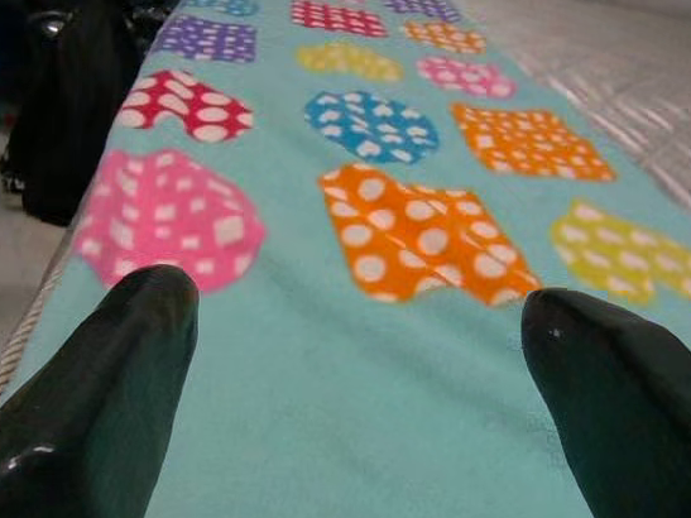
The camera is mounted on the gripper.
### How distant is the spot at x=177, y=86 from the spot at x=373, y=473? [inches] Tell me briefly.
Estimated: 14.9 inches.

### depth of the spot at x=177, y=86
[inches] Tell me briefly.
Close to 17.7 inches.

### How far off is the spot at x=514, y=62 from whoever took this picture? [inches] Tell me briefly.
About 29.4 inches from the camera.

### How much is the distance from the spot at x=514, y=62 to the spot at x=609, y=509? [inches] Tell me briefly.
Looks like 30.4 inches.

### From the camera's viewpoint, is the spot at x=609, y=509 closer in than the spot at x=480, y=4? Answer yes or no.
yes

